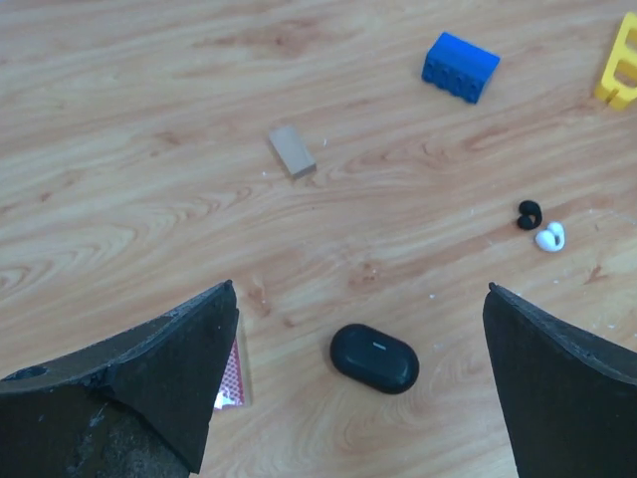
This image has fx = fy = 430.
**More than 8.9 cm wide: is that true of the small black oval plastic pebble at (374, 358)? Answer yes or no.**
no

**Roughly how long would you say the small black oval plastic pebble at (374, 358) is, in centimeters? Number only.**
6.5

**Guess how far the small black oval plastic pebble at (374, 358) is from the lens. Measure in centimeters. Number only.**
30.6

